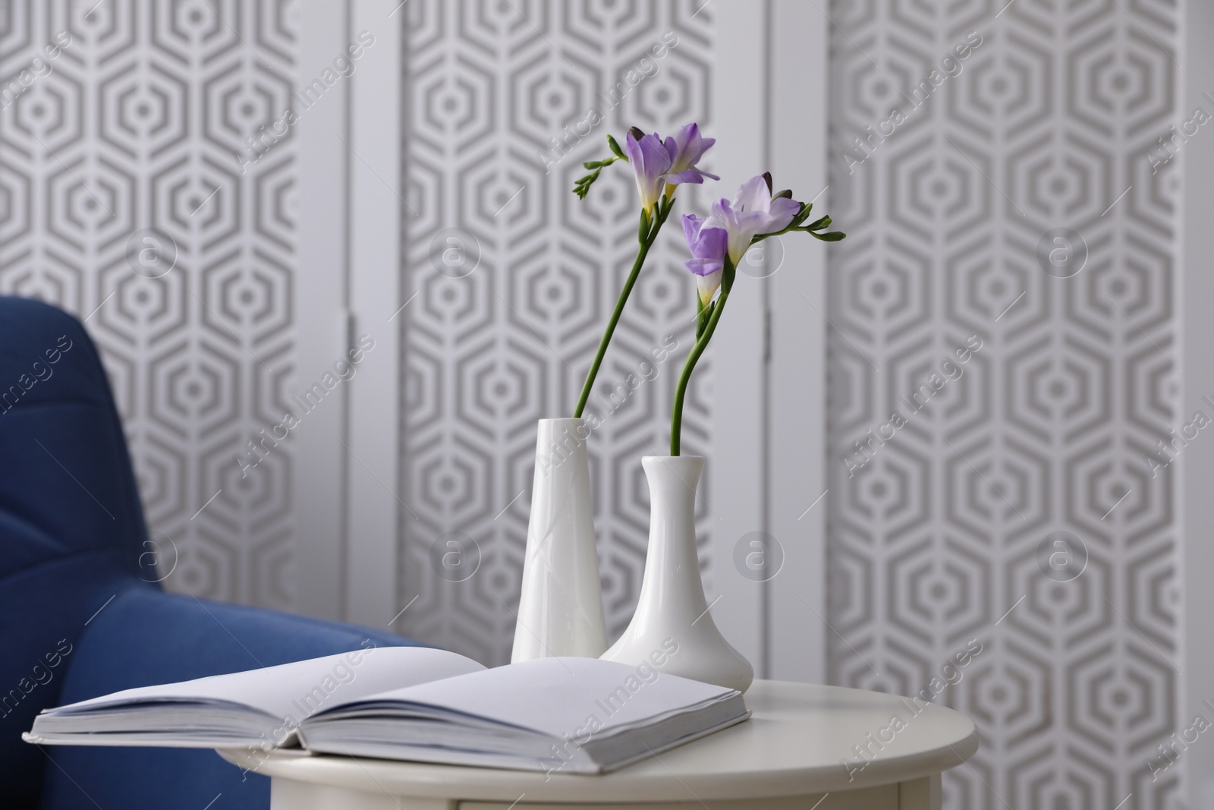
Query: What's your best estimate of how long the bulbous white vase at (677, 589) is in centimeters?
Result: About 13.7 centimetres, I think.
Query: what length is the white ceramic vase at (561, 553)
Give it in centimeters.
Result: Probably 15.1 centimetres.
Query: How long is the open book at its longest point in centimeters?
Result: That's around 38.6 centimetres.
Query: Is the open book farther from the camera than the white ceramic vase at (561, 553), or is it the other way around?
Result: The white ceramic vase lies farther out.
